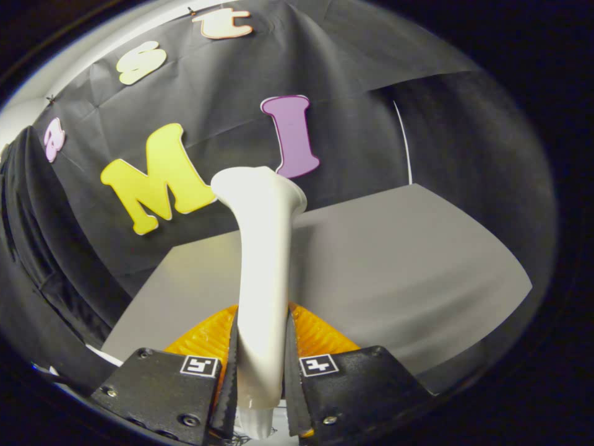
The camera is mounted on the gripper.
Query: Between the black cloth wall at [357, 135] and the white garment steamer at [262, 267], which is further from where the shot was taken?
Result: The black cloth wall
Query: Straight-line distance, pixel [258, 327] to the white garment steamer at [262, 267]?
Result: Approx. 4.4 cm
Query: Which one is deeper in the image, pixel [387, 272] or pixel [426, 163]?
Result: Pixel [426, 163]
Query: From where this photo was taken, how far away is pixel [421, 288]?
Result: Approx. 12.8 cm
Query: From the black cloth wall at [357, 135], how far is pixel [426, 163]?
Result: Approx. 20.6 cm
